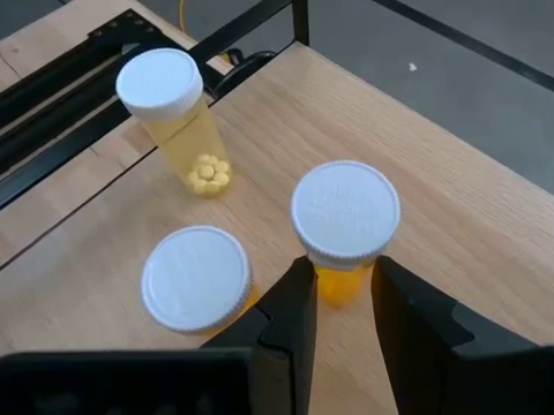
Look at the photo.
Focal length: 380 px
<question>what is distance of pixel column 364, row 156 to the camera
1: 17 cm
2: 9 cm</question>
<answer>1</answer>
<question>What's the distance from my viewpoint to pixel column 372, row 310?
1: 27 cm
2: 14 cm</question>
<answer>2</answer>
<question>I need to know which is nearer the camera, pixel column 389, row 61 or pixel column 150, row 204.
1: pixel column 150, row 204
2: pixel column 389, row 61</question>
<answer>1</answer>
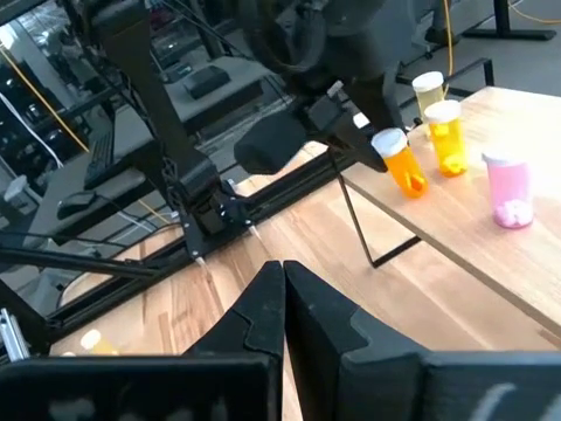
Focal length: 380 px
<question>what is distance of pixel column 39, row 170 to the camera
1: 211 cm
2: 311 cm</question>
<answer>2</answer>
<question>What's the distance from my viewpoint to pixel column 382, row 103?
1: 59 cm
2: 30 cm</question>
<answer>2</answer>
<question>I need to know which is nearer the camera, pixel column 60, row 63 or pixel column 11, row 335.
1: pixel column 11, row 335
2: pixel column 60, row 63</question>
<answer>1</answer>
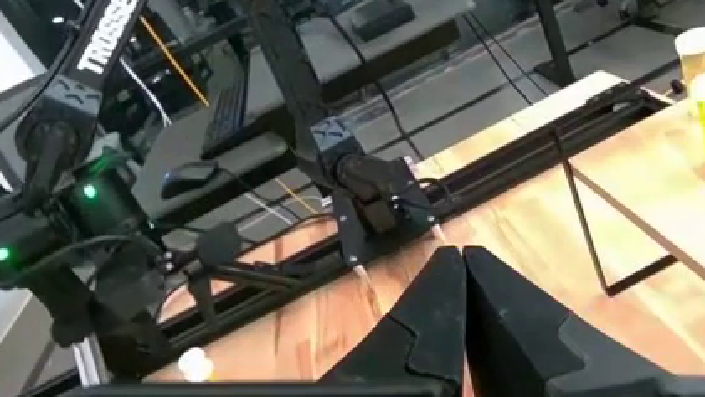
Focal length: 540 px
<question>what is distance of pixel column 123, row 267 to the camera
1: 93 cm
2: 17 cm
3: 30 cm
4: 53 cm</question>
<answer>4</answer>
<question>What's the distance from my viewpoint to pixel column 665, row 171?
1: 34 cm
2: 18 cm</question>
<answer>1</answer>
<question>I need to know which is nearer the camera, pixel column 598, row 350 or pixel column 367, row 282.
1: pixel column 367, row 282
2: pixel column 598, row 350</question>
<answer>2</answer>
